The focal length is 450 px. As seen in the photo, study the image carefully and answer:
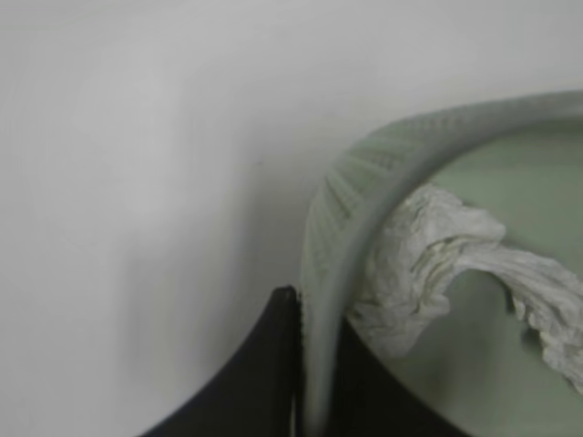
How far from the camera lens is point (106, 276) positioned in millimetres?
207

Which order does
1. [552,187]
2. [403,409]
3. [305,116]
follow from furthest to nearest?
[305,116] > [552,187] > [403,409]

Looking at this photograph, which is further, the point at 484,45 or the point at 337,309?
the point at 484,45

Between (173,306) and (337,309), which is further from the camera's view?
(173,306)

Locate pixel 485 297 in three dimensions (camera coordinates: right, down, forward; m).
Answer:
(0.076, 0.037, 0.176)

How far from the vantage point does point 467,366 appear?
0.581 feet

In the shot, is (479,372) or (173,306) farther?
(173,306)

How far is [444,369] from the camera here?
0.176m

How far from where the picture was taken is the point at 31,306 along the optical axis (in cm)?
20.3

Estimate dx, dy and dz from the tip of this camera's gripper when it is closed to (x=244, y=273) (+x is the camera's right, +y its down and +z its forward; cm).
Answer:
(-2.5, 0.2, 9.7)

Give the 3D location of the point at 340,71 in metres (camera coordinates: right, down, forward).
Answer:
(0.023, -0.062, 0.211)

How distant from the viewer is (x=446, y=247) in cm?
16.9

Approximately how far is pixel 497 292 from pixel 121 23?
0.189 m

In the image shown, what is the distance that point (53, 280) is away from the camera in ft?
0.667

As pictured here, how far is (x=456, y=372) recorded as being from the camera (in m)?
0.177

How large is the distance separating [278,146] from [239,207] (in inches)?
1.35

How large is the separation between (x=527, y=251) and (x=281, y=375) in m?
0.132

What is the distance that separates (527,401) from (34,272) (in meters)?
0.215

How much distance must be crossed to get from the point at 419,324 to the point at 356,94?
0.109 m

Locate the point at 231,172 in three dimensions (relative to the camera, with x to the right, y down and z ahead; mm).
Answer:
(-28, -15, 209)

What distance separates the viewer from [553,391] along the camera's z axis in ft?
0.592

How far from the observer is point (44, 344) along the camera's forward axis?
20.7 centimetres

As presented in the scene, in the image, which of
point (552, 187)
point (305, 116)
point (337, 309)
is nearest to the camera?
point (337, 309)

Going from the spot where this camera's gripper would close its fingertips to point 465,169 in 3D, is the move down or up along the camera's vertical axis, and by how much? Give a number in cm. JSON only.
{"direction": "up", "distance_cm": 4.5}

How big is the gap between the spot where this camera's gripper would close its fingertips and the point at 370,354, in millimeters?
37

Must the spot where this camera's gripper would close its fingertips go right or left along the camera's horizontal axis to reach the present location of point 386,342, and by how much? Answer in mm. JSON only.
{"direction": "right", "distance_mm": 34}

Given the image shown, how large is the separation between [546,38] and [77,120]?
0.221 meters
